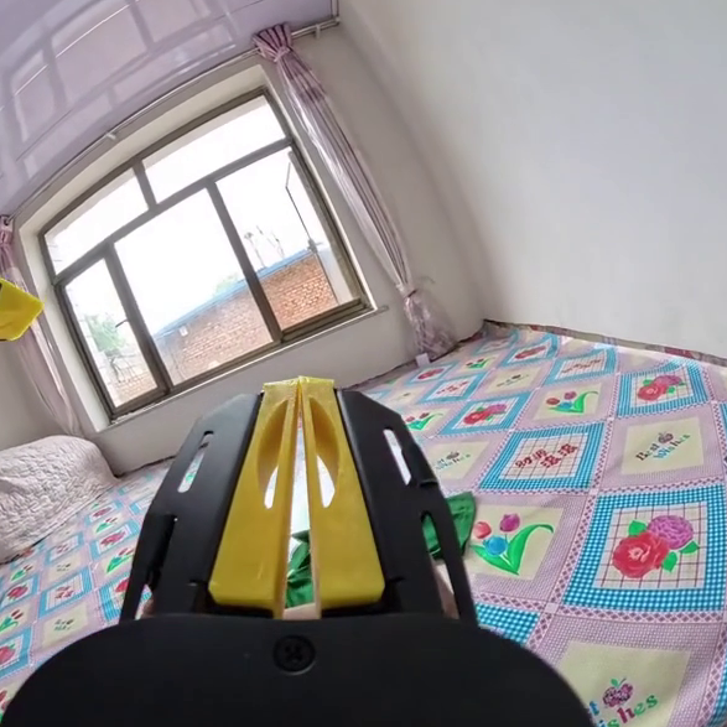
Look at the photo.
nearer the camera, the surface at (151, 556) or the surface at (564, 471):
the surface at (151, 556)
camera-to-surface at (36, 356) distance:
179 cm
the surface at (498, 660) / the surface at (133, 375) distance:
279 cm
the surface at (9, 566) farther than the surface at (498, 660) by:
93 cm
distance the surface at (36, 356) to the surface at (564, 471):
301 cm
